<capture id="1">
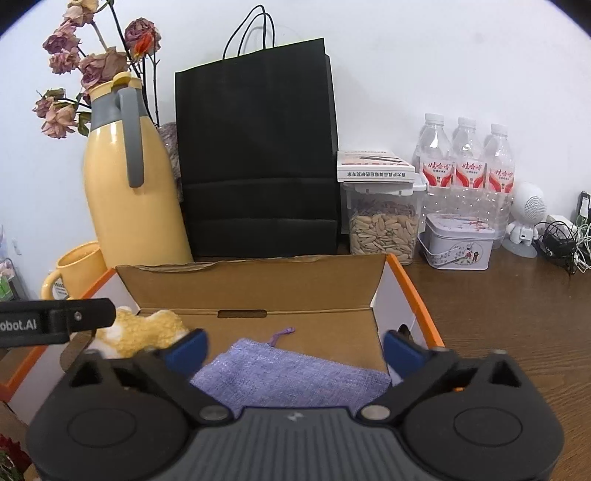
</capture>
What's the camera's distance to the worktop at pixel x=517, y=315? 25.4 centimetres
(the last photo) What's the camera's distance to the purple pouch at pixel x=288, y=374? 21.6 centimetres
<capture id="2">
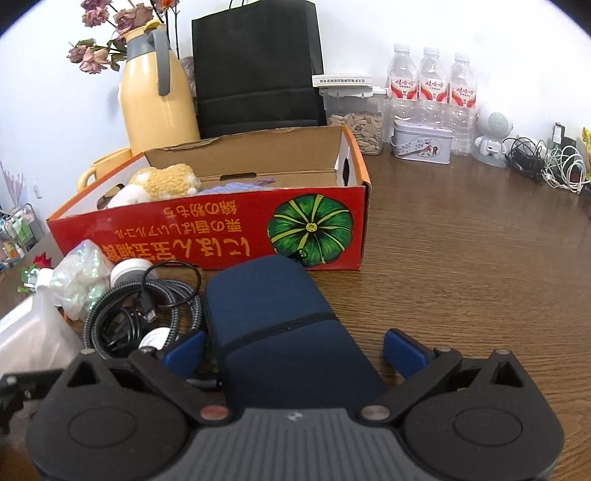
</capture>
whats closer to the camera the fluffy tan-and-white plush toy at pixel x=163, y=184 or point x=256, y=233 point x=256, y=233
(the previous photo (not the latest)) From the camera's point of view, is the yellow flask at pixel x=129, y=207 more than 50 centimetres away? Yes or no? no
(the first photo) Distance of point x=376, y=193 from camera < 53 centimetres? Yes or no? yes
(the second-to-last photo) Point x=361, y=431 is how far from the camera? 4.9 centimetres
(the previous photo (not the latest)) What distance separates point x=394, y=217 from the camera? 35.4 centimetres
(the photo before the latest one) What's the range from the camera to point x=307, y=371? 22.0 centimetres
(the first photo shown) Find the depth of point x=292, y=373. 21.7 centimetres
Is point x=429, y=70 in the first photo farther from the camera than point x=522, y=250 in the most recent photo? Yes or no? yes
